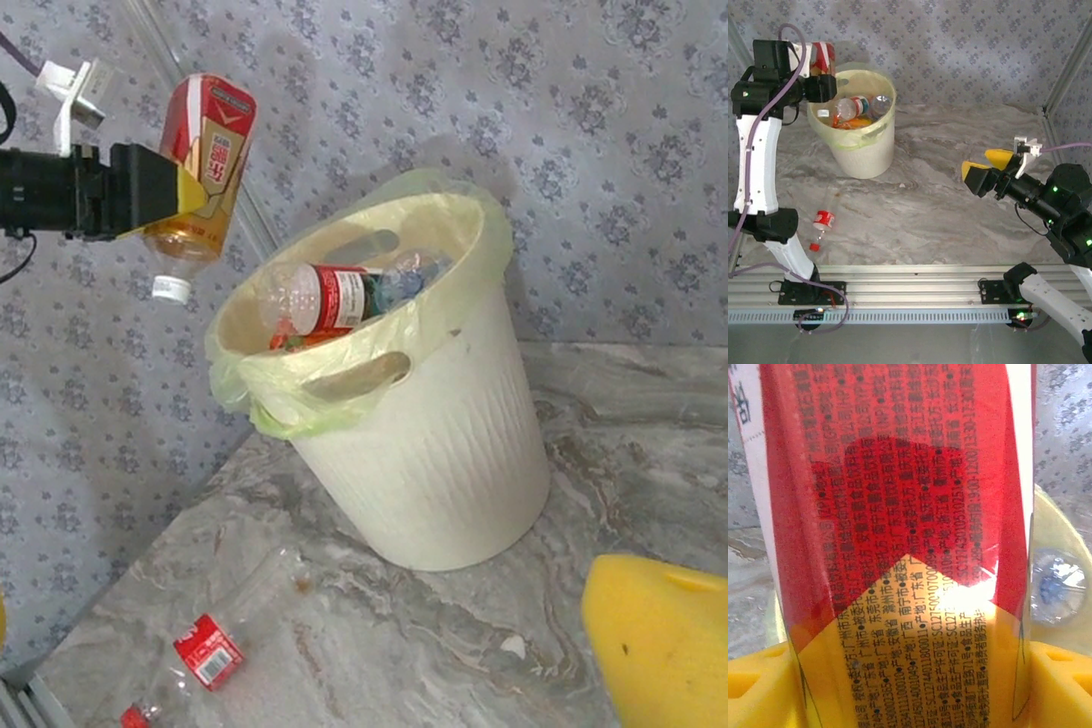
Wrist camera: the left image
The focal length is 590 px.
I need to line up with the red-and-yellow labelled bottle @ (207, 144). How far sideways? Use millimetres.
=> left 63
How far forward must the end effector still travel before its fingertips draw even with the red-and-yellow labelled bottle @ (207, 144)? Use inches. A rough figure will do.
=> 17
